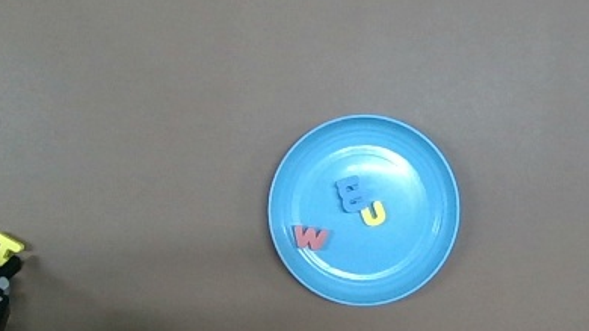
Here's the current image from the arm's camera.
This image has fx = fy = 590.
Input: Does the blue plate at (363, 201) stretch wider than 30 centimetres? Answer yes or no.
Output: No
